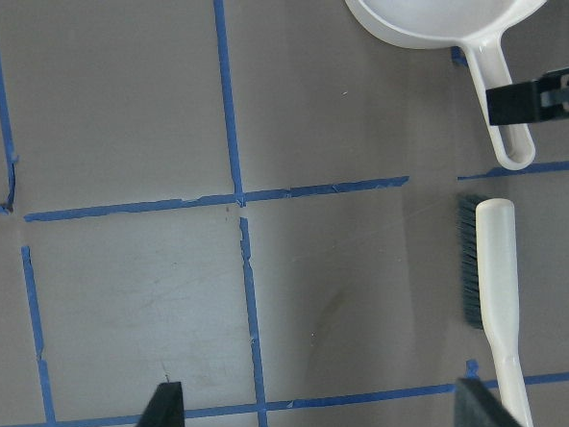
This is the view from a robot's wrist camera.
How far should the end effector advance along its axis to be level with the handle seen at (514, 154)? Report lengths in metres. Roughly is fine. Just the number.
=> 0.28
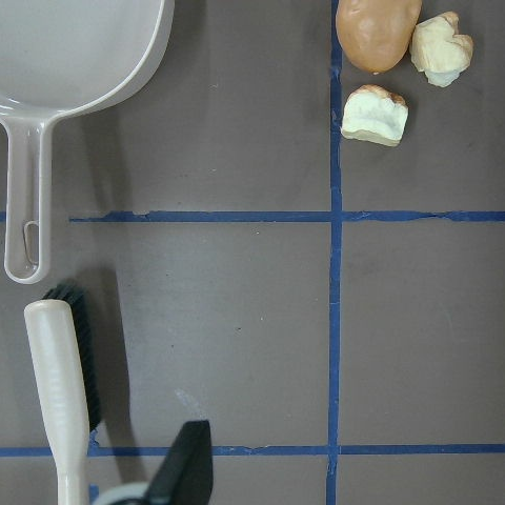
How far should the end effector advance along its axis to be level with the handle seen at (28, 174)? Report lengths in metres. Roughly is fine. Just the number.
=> 0.23
